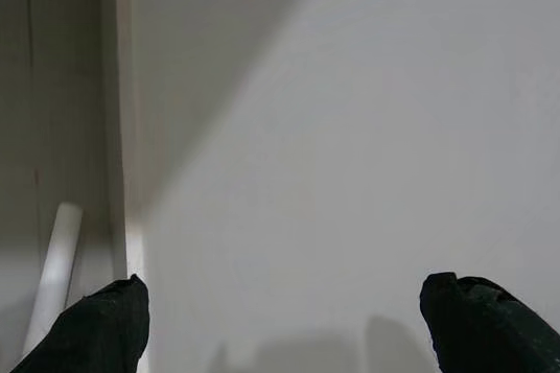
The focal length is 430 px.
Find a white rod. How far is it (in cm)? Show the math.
Location: (54, 273)
Edge pixels: (40, 278), (69, 285)
Span in pixels = √((69 - 40)² + (285 - 278)²) = 30 px
Real span ≈ 3.4 cm
Depth = focal length × real span / span in pixels = 430 × 3.4 / 30 = 48.7 cm
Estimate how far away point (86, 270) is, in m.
0.54
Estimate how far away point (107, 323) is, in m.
0.08
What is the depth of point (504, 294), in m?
0.08
